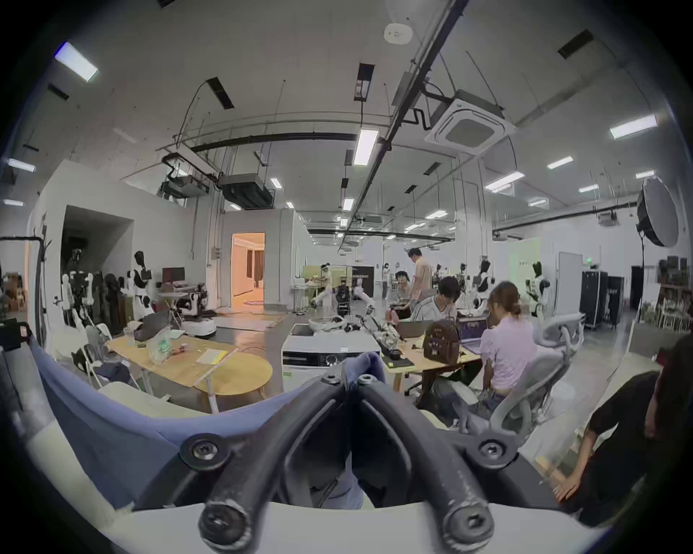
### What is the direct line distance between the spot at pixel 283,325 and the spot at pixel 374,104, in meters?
About 5.541 m

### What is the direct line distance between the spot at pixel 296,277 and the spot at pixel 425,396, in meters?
About 5.668 m

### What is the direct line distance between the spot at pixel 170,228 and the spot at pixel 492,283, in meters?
About 7.545 m

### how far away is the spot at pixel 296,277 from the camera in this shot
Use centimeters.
About 642.8 cm

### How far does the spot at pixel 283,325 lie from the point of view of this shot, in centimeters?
About 433.1 cm

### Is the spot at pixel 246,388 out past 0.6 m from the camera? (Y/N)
Y

